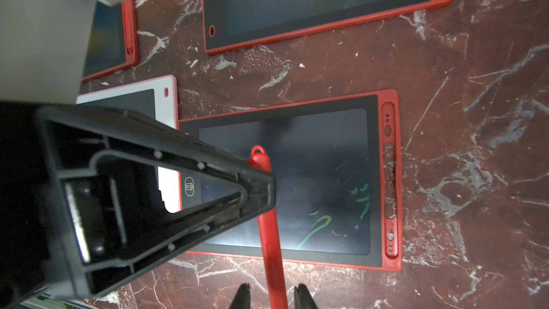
- gripper tip distance to the red tablet at x=331, y=141: 135 mm
- Tool tip up/down in camera frame to the red stylus: Up
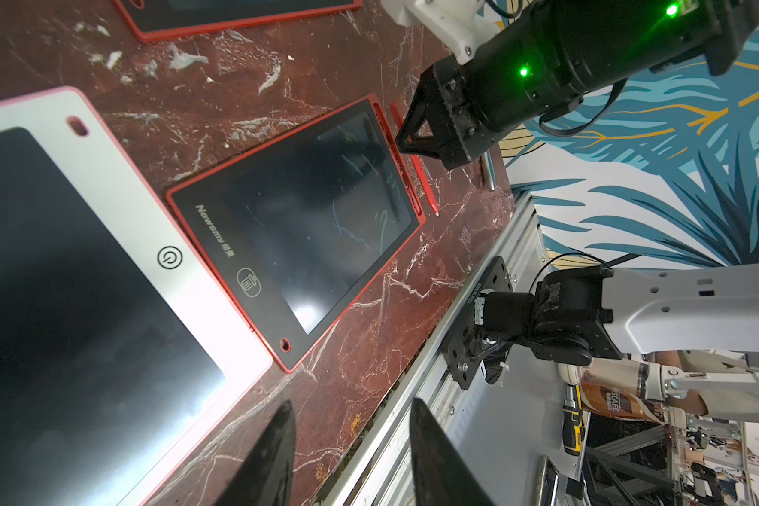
- gripper tip distance to the stylus: 308 mm
